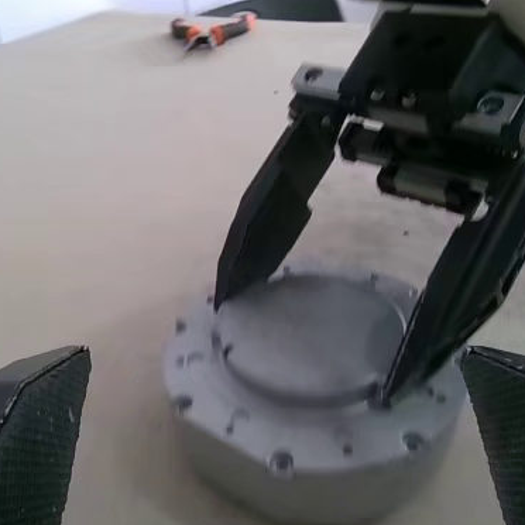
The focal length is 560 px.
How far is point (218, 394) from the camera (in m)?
0.161
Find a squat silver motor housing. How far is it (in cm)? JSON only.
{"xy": [274, 377], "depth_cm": 15.6}
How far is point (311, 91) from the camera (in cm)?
17.8
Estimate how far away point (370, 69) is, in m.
0.160
